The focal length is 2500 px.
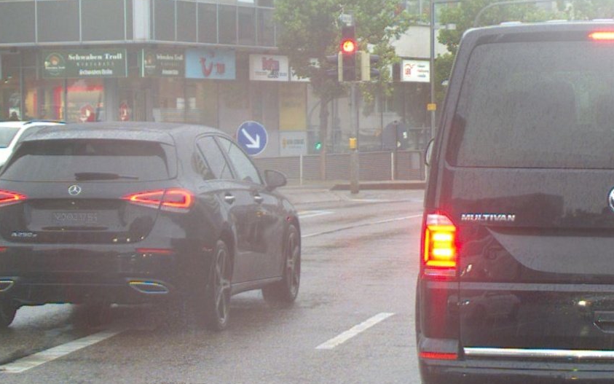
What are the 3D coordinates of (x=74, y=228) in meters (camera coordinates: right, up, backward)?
(-1.54, -0.24, -16.65)

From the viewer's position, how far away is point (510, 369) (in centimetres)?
1062

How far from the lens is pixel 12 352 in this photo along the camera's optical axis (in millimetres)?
16224

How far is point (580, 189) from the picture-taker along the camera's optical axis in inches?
420

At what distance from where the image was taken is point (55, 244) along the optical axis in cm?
1674

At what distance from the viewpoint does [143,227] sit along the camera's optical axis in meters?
16.5

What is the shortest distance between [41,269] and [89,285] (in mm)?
335

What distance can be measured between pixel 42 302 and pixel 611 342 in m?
6.87

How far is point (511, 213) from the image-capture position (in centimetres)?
1068

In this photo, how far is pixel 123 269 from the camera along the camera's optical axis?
651 inches

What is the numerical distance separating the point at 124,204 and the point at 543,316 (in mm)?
6316

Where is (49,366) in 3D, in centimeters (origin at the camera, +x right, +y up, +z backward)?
(-156, -105, -1522)

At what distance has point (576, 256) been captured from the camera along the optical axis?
10294 mm

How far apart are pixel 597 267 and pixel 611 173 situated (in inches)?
16.0

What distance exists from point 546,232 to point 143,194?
636 cm

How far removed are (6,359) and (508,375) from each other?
6418 mm

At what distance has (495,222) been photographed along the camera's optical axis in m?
10.7

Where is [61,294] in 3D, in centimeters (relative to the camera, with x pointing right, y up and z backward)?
(-163, -67, -1669)
